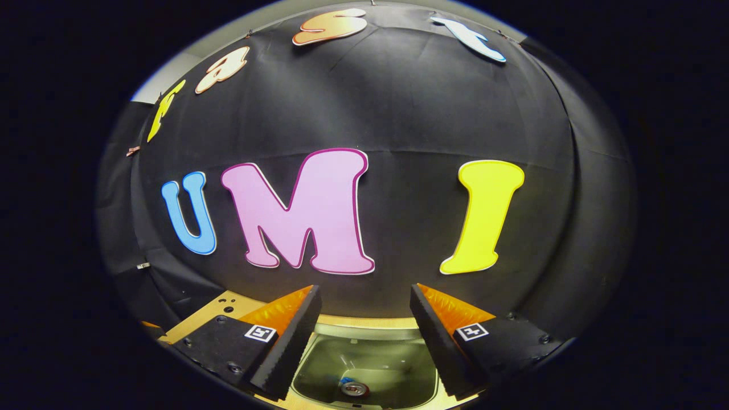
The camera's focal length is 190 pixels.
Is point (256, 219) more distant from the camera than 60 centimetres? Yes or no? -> no
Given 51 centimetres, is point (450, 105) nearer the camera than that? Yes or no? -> yes
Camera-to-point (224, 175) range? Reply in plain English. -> Point (224, 175) lies at roughly 32.5 centimetres from the camera.
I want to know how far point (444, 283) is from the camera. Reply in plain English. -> Point (444, 283) appears at a camera distance of 39.7 centimetres.
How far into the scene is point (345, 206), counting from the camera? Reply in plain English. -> From where the picture was taken, point (345, 206) is about 33.2 centimetres away.
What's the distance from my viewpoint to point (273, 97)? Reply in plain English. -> Seen from the camera, point (273, 97) lies at a depth of 27.3 centimetres.
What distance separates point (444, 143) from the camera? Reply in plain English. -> From where the picture was taken, point (444, 143) is about 28.3 centimetres away.
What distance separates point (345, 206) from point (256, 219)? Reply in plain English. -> The distance separating point (345, 206) and point (256, 219) is roughly 21.0 centimetres.
